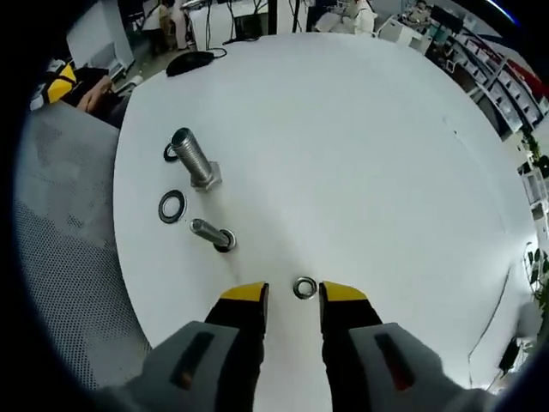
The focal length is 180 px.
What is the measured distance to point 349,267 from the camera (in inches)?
5.72

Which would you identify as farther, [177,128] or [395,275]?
[177,128]

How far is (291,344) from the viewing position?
0.12 metres

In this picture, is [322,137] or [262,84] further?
[262,84]

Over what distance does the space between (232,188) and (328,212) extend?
94 millimetres

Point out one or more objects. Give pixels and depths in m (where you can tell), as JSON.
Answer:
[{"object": "larger washer", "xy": [172, 207], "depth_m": 0.157}, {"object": "thin threaded stud", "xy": [211, 233], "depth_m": 0.106}, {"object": "thick bolt", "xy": [193, 159], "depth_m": 0.124}, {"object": "white table", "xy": [360, 154], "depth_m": 0.188}, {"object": "grey mesh chair", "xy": [59, 240]}, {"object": "small washer", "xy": [304, 287], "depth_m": 0.138}]

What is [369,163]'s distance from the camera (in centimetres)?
18.5

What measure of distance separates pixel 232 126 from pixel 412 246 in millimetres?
242

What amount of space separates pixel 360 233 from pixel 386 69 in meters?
0.41

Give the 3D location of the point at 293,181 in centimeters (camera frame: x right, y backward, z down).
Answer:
(0.6, -17.2, -2.2)

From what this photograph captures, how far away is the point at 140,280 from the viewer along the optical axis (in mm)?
128

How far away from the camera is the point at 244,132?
193 mm

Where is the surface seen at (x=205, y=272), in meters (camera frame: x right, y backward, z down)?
(-0.071, -0.139, 0.059)

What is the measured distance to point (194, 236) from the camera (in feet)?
0.49

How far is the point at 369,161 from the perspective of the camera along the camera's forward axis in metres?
0.18

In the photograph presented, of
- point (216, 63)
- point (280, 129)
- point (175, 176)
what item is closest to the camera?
point (175, 176)

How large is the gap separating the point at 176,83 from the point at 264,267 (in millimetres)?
362

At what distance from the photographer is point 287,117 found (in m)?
0.20
